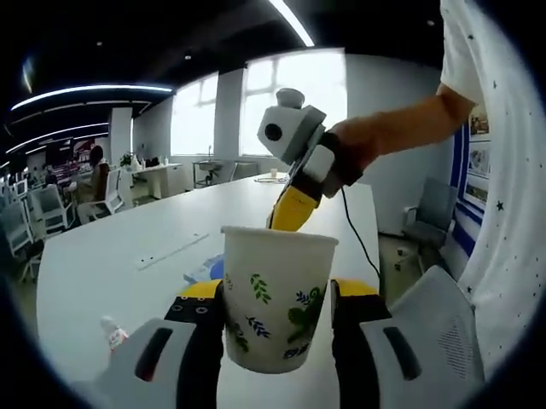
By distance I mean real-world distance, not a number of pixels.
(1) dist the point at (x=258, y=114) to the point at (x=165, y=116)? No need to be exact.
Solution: Estimated: 322 centimetres.
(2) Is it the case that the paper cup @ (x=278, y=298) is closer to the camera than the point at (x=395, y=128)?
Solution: yes
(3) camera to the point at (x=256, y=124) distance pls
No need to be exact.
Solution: Somewhere near 277 centimetres.
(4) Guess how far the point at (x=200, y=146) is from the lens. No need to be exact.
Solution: The depth is 346 centimetres.
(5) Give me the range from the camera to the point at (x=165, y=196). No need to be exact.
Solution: That's 319 centimetres.
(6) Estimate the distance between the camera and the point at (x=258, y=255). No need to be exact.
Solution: Depth: 7 centimetres.
